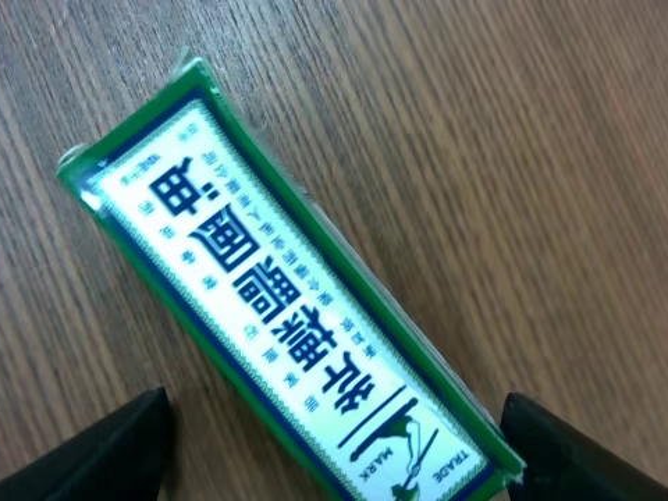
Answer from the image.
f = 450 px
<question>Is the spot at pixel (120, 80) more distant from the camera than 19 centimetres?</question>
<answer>nope</answer>
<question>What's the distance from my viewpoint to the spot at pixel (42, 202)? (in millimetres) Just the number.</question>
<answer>100</answer>
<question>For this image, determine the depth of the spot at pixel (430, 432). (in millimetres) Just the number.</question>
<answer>78</answer>
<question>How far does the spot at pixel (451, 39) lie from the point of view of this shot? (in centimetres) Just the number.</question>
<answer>11.7</answer>
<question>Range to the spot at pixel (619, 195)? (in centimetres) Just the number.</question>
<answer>12.0</answer>
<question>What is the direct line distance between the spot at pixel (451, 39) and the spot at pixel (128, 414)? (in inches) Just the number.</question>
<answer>4.5</answer>
